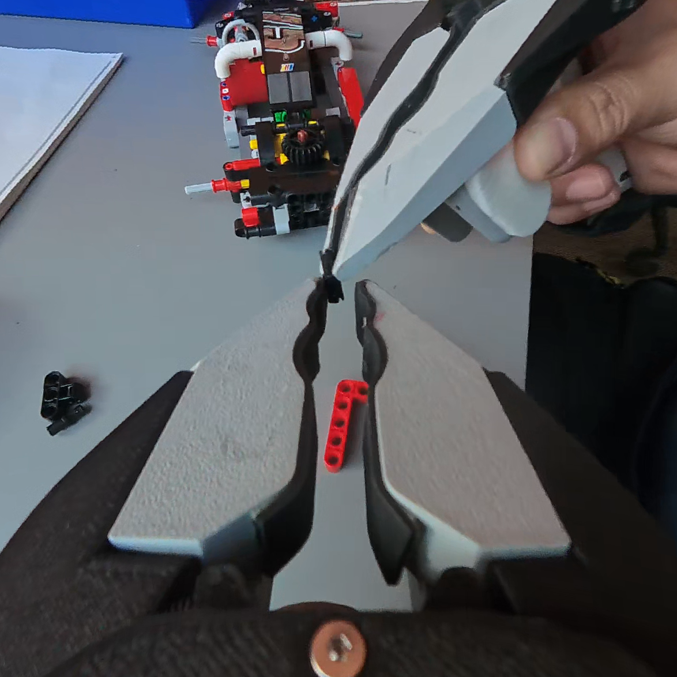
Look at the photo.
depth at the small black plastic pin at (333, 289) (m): 0.140
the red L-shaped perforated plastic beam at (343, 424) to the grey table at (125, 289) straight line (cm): 14.1
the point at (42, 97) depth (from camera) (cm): 34.0
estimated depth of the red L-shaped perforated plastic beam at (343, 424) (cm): 19.9
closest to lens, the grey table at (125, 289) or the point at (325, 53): grey table at (125, 289)
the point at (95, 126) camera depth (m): 0.324
